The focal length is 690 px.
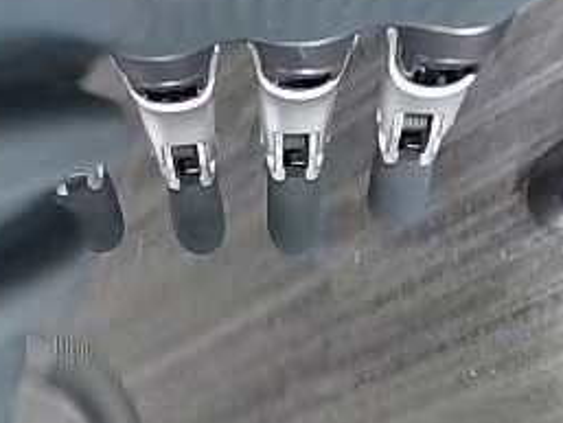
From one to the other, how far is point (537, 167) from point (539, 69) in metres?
0.077

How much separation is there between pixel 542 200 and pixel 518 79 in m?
0.099

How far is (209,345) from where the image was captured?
2.311 ft

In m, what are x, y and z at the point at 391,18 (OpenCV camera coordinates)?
(0.013, -0.023, 0.088)

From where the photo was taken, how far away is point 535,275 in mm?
604

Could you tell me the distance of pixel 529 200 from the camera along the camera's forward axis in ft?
1.950

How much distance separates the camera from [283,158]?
0.649ft

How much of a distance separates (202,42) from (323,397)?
638 mm

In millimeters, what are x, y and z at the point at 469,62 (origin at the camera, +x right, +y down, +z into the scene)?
(38, -29, 148)

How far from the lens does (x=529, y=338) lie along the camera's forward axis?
0.617 meters

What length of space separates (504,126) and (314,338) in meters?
0.257

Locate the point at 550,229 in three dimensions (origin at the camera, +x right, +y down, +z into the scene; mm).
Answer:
(225, 17, 592)

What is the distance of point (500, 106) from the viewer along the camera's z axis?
23.10 inches

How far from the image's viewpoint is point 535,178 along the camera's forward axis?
0.588 meters

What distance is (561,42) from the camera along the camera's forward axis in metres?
0.565

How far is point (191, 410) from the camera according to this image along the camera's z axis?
2.390 feet

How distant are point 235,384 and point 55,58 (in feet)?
2.231

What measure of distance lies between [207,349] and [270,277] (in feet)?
0.362
